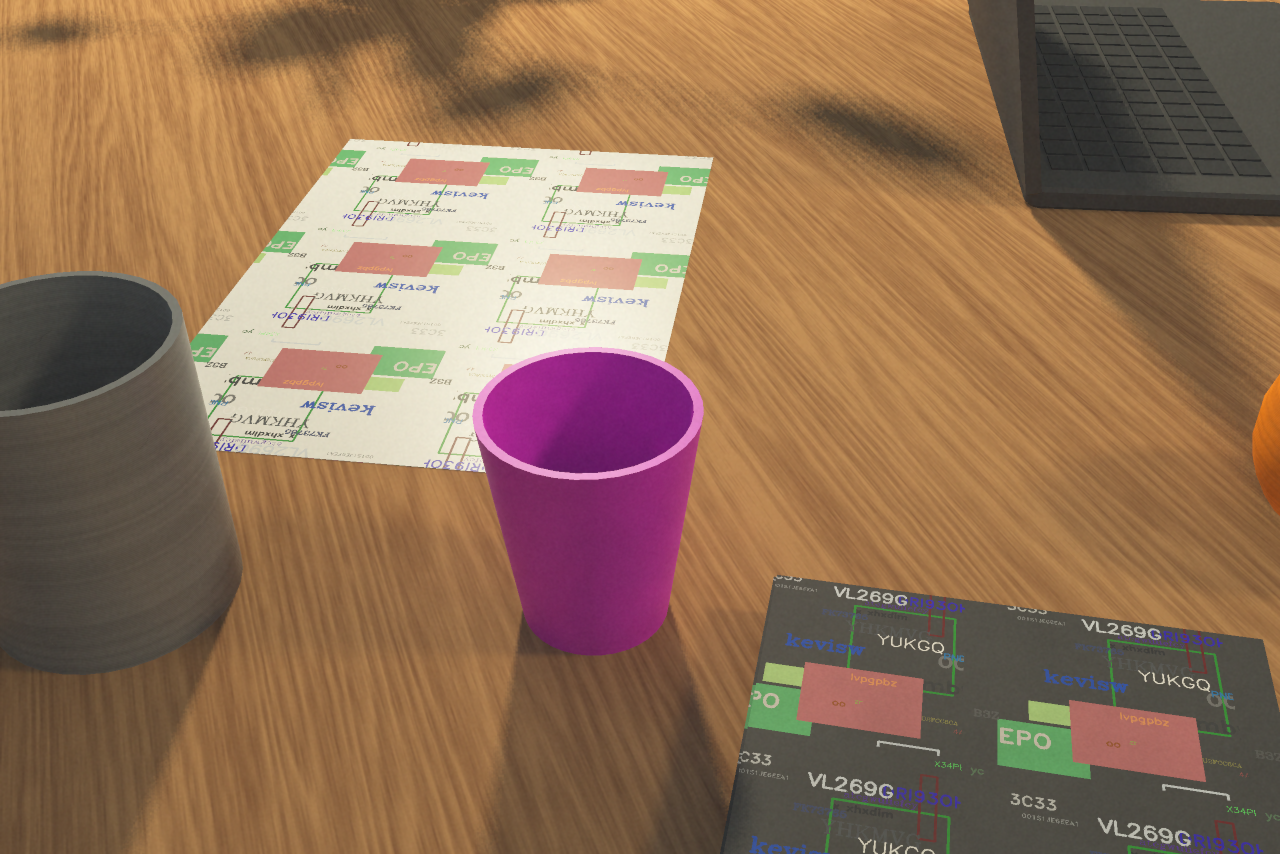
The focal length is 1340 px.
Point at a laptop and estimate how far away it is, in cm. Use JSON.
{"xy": [1138, 102], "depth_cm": 77.1}
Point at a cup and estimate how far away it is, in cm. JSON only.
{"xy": [591, 523], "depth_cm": 39.1}
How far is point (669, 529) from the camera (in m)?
0.410
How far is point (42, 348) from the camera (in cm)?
44.6
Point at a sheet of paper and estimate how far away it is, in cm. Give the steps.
Pixel: (440, 293)
Endpoints: (227, 296), (674, 318)
Size in pixels = √((674 - 227)² + (318 - 296)²) = 448 px
Actual size ≈ 21.0 cm
Distance from the camera = focal length × actual size / size in pixels = 1340 × 21.0 / 448 = 62.8 cm
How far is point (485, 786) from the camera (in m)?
0.391
